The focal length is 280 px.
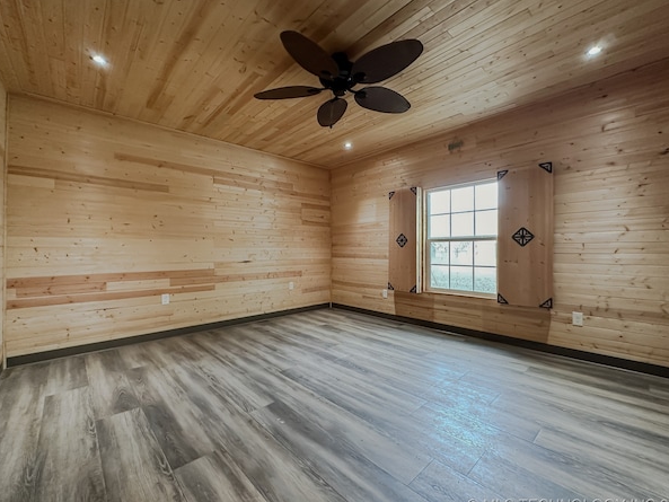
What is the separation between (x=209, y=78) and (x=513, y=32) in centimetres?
269

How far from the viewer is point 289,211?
5.29 metres

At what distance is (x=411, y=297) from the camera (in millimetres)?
4543

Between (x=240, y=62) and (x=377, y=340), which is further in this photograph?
(x=377, y=340)

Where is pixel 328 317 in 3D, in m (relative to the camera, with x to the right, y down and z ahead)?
(-0.10, 1.18, 5.00)

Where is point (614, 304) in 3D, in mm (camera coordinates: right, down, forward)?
(2842, 540, 2850)

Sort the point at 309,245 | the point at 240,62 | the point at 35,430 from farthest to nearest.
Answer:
1. the point at 309,245
2. the point at 240,62
3. the point at 35,430

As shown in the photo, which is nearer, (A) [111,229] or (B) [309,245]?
(A) [111,229]

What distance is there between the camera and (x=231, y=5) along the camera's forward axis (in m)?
1.95

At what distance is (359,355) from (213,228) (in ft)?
9.41

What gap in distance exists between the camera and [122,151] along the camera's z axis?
3622 mm

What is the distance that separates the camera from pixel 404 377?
2.67 m

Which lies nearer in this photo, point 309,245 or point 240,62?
point 240,62

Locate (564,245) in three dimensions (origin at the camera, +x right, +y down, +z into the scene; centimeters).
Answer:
(257, -6, 314)

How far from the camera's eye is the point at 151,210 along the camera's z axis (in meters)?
3.82

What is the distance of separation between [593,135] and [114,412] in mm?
5070

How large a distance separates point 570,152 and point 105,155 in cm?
543

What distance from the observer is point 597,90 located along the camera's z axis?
2914mm

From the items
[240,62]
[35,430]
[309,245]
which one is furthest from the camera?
[309,245]

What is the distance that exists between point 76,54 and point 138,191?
160 cm

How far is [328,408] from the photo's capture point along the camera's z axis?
2.15 m

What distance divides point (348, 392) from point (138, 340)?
9.58 feet

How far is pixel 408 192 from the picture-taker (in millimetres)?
4459
